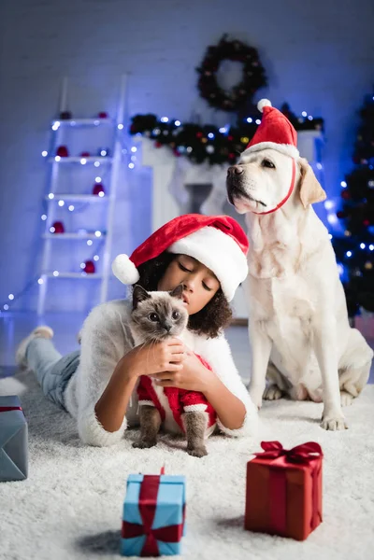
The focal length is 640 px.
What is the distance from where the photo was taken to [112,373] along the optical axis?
174 centimetres

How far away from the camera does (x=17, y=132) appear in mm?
6609

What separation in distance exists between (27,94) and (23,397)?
4.86 metres

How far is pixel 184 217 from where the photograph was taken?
6.07ft

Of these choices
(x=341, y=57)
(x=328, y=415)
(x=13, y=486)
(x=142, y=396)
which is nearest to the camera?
(x=13, y=486)

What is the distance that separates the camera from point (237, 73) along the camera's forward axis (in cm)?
614

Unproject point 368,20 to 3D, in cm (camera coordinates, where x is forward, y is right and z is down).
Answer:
(596, 170, -243)

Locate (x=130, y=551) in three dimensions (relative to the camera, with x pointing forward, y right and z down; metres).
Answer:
(1.10, -0.10, 0.47)

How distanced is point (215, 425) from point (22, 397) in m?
0.93

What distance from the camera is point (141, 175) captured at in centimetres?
636

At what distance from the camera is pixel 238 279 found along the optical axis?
1858mm

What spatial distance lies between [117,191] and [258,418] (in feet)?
15.4

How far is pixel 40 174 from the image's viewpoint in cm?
655

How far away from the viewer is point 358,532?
1.21 meters

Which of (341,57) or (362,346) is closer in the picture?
(362,346)

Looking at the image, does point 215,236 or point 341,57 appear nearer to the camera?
point 215,236

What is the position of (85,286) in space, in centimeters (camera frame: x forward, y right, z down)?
(644, -102, 6)

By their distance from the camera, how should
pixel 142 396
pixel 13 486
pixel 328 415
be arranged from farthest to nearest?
pixel 328 415, pixel 142 396, pixel 13 486

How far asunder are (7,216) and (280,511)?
5.91 meters

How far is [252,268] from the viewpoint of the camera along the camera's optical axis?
2264 millimetres

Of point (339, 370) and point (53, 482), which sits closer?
point (53, 482)

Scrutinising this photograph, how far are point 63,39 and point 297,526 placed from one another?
6269 mm

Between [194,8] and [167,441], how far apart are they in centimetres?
543
